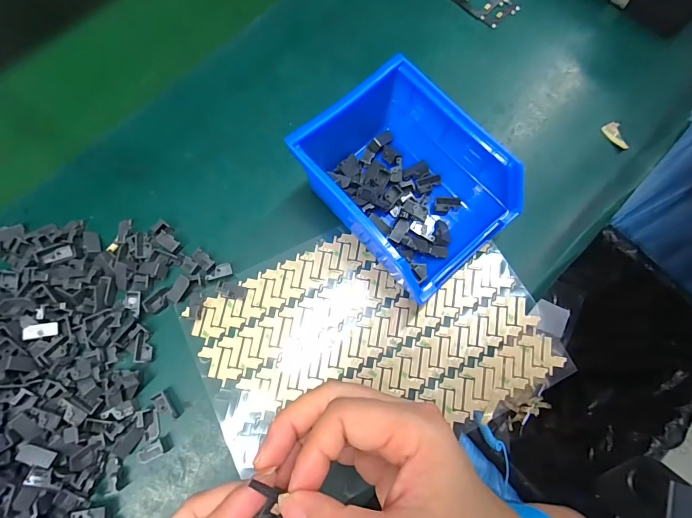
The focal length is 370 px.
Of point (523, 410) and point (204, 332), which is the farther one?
point (523, 410)

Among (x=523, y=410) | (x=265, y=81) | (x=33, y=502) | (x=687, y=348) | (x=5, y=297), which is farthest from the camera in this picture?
(x=523, y=410)

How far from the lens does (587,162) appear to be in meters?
0.323

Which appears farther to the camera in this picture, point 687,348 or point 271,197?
point 687,348

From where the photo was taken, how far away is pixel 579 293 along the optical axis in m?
0.584

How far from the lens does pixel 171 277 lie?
0.294 meters

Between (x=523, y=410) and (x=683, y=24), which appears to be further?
(x=523, y=410)

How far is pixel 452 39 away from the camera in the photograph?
347 mm

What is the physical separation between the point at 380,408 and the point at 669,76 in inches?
16.12

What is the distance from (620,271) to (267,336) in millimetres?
509

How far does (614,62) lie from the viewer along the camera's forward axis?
35.1cm

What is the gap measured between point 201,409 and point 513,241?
0.280m

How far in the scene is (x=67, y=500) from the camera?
25.3cm

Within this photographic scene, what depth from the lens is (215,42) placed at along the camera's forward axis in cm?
34.9

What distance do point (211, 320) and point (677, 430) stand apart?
50.3 cm

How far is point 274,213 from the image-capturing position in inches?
12.17

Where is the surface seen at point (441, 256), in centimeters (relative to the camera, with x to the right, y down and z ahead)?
(7.4, -0.2, 28.5)

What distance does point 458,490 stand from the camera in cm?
14.7

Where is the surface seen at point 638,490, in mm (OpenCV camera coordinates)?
(129, 102, 164)

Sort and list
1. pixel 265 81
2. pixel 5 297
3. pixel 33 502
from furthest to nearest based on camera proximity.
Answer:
pixel 265 81, pixel 5 297, pixel 33 502

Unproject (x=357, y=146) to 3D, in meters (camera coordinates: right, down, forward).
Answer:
(0.010, -0.095, 0.314)

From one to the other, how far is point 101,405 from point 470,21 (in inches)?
17.65

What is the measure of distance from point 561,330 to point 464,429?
1.461 feet
